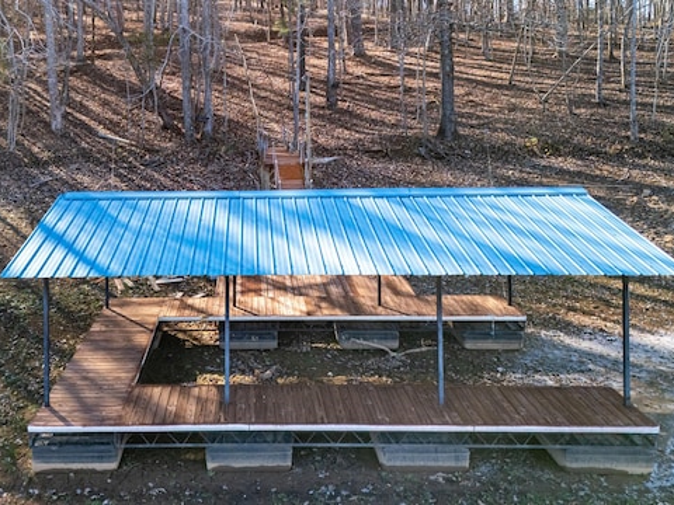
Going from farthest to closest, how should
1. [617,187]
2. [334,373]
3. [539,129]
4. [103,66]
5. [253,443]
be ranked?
[103,66] > [539,129] > [617,187] > [334,373] > [253,443]

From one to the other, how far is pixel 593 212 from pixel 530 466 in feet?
10.4

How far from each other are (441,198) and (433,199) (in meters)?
0.12

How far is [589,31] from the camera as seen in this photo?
38559 mm

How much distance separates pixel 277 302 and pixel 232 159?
8.38 m

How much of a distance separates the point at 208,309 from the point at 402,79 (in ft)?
42.0

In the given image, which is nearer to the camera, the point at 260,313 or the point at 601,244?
the point at 601,244

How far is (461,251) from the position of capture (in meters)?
6.54

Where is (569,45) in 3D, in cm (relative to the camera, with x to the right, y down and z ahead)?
(1235, -1104, 3327)

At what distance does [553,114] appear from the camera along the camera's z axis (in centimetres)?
2110

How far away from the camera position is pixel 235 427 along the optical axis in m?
6.00

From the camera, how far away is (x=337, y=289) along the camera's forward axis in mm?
10362

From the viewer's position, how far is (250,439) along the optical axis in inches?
244

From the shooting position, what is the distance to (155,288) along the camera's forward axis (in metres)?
11.2

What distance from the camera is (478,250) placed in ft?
21.5

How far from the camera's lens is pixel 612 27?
2401 cm

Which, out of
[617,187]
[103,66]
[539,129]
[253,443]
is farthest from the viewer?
[103,66]

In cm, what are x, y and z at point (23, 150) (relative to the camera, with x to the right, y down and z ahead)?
(-912, -296, 1722)

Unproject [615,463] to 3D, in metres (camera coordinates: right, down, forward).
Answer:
(2.81, 2.14, 6.33)

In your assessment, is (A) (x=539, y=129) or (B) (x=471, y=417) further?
(A) (x=539, y=129)

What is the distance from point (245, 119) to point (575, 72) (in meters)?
15.4

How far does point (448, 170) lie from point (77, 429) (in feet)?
42.0

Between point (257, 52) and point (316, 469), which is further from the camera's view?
point (257, 52)
